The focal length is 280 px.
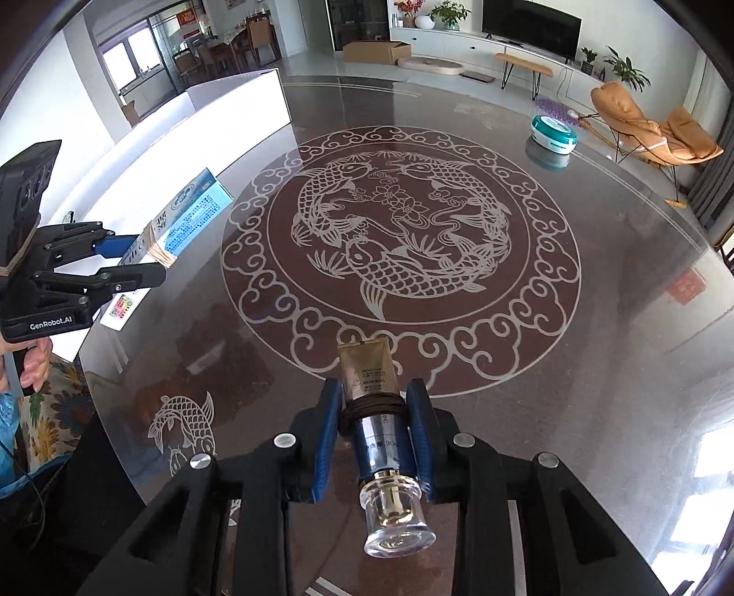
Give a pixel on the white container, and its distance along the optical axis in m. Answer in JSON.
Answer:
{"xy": [207, 133], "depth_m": 0.258}

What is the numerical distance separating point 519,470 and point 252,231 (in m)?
0.275

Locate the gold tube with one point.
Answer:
(367, 372)

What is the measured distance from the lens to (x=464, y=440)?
0.076 m

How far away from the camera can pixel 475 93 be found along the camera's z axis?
387 mm

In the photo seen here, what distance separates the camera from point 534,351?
17.7cm

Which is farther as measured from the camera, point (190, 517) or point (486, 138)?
point (486, 138)

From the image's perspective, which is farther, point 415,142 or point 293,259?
point 415,142

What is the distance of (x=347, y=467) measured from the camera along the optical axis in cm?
15.6

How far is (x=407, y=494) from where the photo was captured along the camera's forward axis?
7.7 cm

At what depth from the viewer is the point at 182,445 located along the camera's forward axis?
16.5cm

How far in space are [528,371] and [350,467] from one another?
0.134 metres

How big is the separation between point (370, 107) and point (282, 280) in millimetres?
340

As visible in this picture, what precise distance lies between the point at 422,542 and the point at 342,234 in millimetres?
224

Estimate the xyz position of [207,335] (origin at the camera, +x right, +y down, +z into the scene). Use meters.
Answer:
(-0.135, 0.017, 0.205)

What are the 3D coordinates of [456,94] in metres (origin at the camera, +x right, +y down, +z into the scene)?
(0.155, -0.399, 0.379)

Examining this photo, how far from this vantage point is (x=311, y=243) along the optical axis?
23.4cm

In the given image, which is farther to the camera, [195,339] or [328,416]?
[195,339]

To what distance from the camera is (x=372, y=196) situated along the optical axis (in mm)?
254
